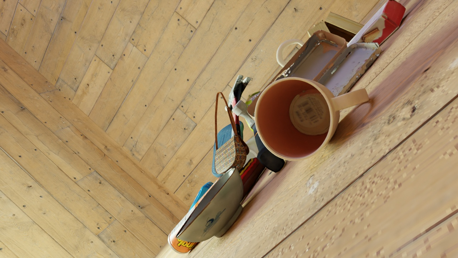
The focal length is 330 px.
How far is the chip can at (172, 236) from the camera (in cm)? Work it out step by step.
Opposite edges: (213, 183), (170, 246)
Actual size parallel to the image plane: about 16.9 cm
Size in the image = sqrt((213 - 170)^2 + (246 - 183)^2) = 76 px
Distance from the camera = focal length * actual size / size in the image = 330 * 16.9 / 76 = 73.4 cm
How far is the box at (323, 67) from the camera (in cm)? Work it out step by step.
Opposite edges: (276, 53), (370, 66)
Actual size parallel to the image plane: about 16.8 cm
Size in the image = sqrt((370 - 276)^2 + (66 - 53)^2) = 95 px
Distance from the camera = focal length * actual size / size in the image = 330 * 16.8 / 95 = 58.4 cm
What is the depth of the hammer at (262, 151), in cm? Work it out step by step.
Opposite edges: (233, 101), (279, 171)
Actual size parallel to the image plane: about 16.8 cm
Size in the image = sqrt((279 - 233)^2 + (171 - 101)^2) = 84 px
Distance from the camera = focal length * actual size / size in the image = 330 * 16.8 / 84 = 66.0 cm
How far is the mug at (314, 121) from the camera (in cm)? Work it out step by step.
Opposite edges: (257, 100), (368, 100)
Actual size parallel to the image plane: about 12.5 cm
Size in the image = 368 - 257 = 111 px
Distance from the camera = focal length * actual size / size in the image = 330 * 12.5 / 111 = 37.2 cm
